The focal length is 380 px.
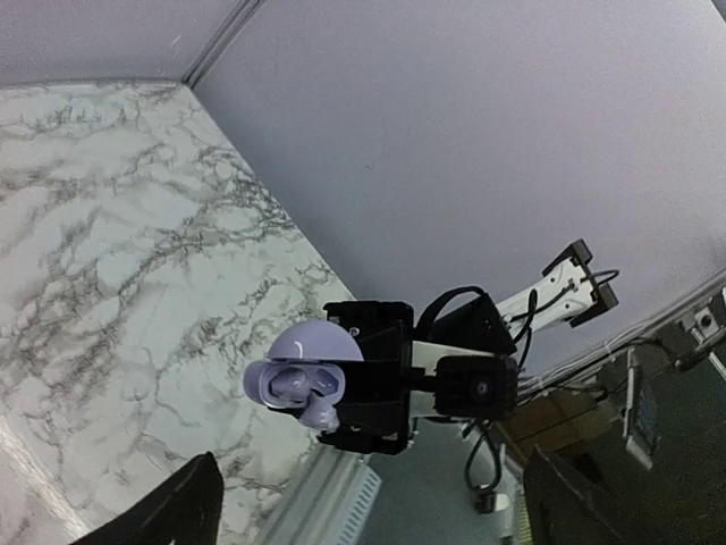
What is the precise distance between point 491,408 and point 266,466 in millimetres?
331

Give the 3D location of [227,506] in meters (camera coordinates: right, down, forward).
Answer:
(-0.036, 0.058, 0.081)

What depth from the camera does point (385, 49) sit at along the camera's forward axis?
0.624 metres

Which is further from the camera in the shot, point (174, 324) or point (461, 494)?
point (461, 494)

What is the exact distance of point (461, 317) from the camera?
302mm

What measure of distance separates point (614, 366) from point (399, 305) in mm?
655

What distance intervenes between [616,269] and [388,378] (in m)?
0.618

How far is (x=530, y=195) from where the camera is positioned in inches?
25.24

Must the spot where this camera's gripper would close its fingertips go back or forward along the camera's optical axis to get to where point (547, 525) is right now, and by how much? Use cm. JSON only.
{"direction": "back", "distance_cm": 2.8}

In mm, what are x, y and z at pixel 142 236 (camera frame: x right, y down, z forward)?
(-305, -58, 449)

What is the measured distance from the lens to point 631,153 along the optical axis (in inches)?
21.65

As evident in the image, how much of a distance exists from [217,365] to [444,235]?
470 millimetres

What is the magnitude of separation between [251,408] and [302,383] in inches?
13.23

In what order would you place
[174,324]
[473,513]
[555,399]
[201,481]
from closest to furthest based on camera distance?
1. [201,481]
2. [174,324]
3. [473,513]
4. [555,399]

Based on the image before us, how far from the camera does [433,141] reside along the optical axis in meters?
0.662

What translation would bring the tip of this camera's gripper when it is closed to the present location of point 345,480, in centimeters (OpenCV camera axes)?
(-3.6, 22.7, 39.4)

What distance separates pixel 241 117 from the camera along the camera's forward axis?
75.7 cm

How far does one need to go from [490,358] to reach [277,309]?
43.5cm

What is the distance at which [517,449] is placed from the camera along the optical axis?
2.767m

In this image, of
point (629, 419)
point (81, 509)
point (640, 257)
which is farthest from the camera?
point (640, 257)

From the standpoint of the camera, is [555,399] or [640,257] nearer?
[640,257]

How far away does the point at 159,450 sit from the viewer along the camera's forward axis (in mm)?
327

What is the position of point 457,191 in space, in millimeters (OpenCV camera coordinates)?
(161, -164, 681)

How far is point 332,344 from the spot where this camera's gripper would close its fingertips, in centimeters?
7.3

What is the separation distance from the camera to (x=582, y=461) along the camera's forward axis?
2.595 m

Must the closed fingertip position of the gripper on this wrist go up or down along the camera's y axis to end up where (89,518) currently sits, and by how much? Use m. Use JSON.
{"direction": "down", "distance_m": 0.160}
